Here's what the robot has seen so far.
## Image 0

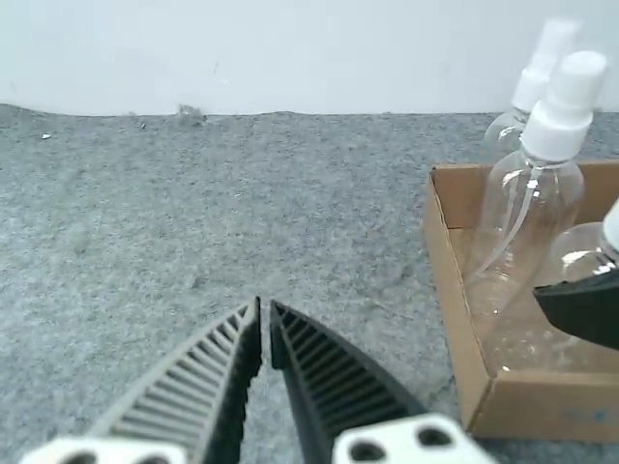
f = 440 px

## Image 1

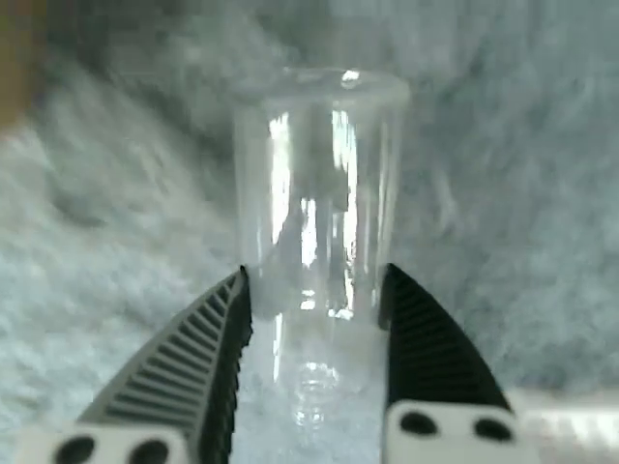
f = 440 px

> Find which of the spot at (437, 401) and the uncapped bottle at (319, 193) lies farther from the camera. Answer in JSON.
{"value": "uncapped bottle at (319, 193)"}
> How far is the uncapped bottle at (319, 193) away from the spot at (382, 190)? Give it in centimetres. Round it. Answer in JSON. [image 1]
{"value_cm": 2}
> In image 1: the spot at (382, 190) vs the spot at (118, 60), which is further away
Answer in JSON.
{"value": "spot at (382, 190)"}
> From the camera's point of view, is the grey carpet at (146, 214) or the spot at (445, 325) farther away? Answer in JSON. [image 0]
{"value": "grey carpet at (146, 214)"}
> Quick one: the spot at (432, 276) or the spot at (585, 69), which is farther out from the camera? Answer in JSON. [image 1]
{"value": "spot at (432, 276)"}
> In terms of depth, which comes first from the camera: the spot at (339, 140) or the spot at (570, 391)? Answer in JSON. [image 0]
{"value": "spot at (570, 391)"}
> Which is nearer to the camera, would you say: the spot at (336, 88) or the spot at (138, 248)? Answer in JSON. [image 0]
{"value": "spot at (138, 248)"}
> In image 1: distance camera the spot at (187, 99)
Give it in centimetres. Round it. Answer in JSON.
{"value_cm": 12}
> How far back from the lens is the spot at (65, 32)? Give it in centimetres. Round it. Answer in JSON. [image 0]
{"value_cm": 42}
